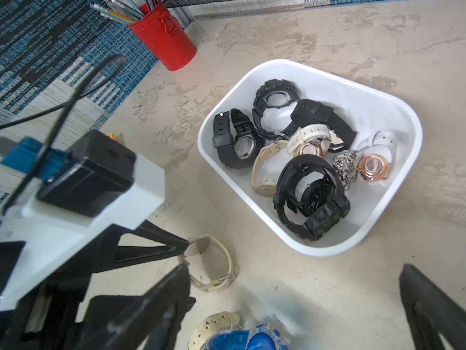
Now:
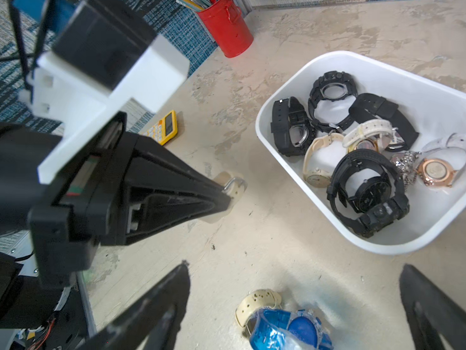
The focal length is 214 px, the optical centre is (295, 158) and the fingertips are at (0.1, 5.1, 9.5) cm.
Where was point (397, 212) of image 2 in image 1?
[337, 212]
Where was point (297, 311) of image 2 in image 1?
[255, 328]
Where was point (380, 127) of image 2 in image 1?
[317, 132]
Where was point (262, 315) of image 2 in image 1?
[214, 342]
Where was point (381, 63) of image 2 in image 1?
[315, 70]
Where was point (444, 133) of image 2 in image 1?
[373, 131]
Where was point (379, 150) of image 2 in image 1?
[323, 152]
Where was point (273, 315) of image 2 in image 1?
[230, 338]
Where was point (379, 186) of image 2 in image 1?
[323, 188]
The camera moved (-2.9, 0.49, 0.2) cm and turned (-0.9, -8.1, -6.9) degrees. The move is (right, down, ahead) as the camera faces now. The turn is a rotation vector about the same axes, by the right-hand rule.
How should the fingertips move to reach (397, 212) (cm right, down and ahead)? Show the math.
Same point in image 1: (337, 212)
Lens distortion: small
Without the rotation = (337, 212) rotated by (0.9, 8.1, 6.9) degrees = (362, 217)
Shift in x = 362 - 397 = -35 px
Pixels from centre = 362 - 295 = 67 px
Depth = (focal length * move right - pixels from centre * move ahead) / shift = (214 * (-2.9) - 67 * 0.2) / (-35) = (-620.6 - 13.4) / (-35) = -634 / (-35) = 18.1 cm
Right of the camera ≈ 8.6 cm
Down from the camera ≈ 4.3 cm
From the fingertips = (right, down, depth) - fingertips = (8.6, 4.3, 18.1) - (0.1, 5.1, 9.5) = (8.5, -0.8, 8.6) cm
Between the fingers? no
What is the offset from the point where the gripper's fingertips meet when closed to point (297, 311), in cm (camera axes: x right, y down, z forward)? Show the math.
Same point in image 1: (255, 328)
Lens distortion: small
Without the rotation = (255, 328) rotated by (0.9, 8.1, 6.9) degrees = (267, 315)
Shift in x = 267 - 297 = -30 px
Pixels from centre = 267 - 295 = -28 px
Depth = (focal length * move right - pixels from centre * move ahead) / shift = (214 * (-2.9) - (-28) * 0.2) / (-30) = (-620.6 - (-5.6)) / (-30) = -615 / (-30) = 20.5 cm
Right of the camera ≈ 0.2 cm
Down from the camera ≈ 13.7 cm
From the fingertips = (right, down, depth) - fingertips = (0.2, 13.7, 20.5) - (0.1, 5.1, 9.5) = (0.1, 8.6, 11.0) cm
Between the fingers? no
